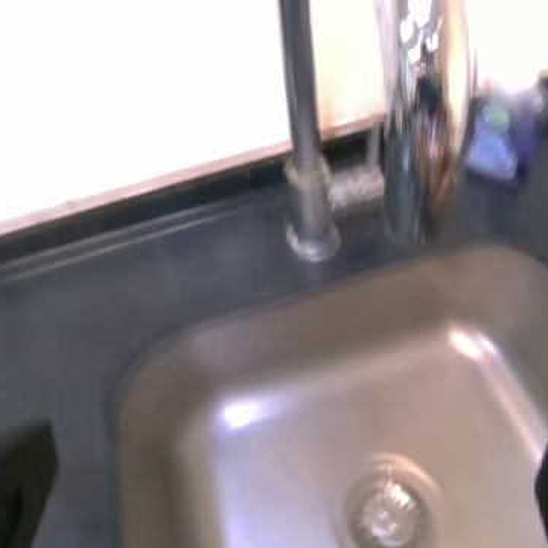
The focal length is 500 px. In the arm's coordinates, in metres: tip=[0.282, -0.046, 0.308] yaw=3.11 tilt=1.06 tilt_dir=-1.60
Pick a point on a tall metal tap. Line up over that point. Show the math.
Tall metal tap: pixel (299, 137)
Where the gripper would land: (329, 497)
Offset right in the image: about -0.021 m
Offset up in the image: about 0.234 m
Image right, in the arm's axes = (cos(yaw), sin(yaw)) = (cos(3.11), sin(3.11)) = (-1.000, 0.032)
Image up, in the arm's axes = (-sin(yaw), cos(yaw)) = (-0.032, -1.000)
Move = offset right * image right + offset up * image up = -0.021 * (-1.000, 0.032) + 0.234 * (-0.032, -1.000) = (0.014, -0.235) m
Target = tip + move = (0.282, -0.046) + (0.014, -0.235) = (0.296, -0.281) m
Distance to move = sqrt(0.014^2 + (-0.235)^2) = 0.235 m
Lined up before the move (within 0.02 m)? 0.235 >= 0.02, so no
